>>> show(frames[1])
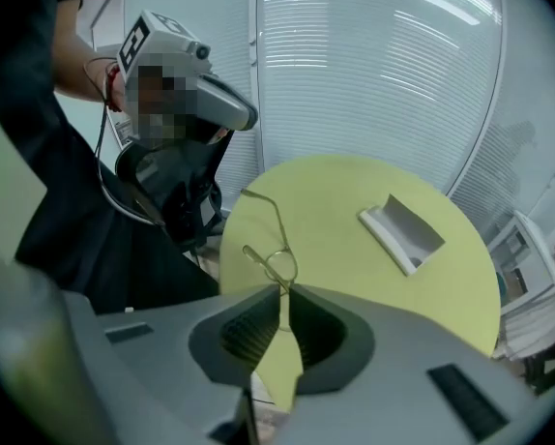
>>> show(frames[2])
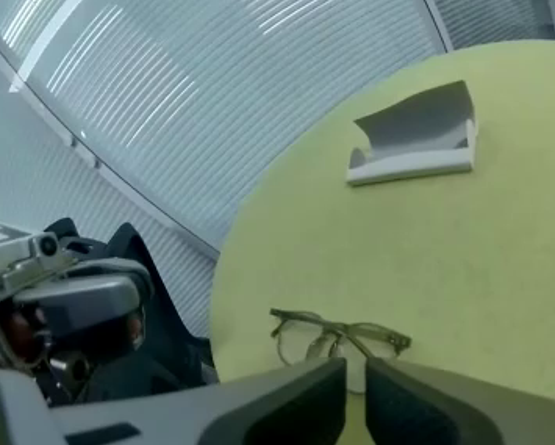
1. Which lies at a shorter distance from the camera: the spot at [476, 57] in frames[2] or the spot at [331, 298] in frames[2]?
spot at [331, 298] in frames[2]
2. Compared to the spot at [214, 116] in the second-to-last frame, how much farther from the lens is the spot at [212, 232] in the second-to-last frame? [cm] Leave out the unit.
61.7
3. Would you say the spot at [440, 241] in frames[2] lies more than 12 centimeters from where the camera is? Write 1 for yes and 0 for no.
1
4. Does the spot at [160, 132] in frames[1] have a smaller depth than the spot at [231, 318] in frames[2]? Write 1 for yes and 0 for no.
1
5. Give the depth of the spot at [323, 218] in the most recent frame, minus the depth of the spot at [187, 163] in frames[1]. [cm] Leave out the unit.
-17.3
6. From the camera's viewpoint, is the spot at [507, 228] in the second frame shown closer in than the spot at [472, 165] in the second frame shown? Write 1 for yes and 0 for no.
1
